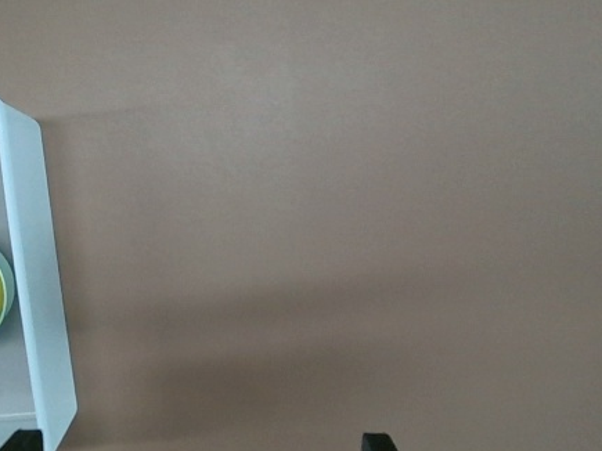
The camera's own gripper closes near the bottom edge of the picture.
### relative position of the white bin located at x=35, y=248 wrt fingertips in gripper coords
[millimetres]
168 mm to the left, 27 mm up and 304 mm forward, gripper frame.

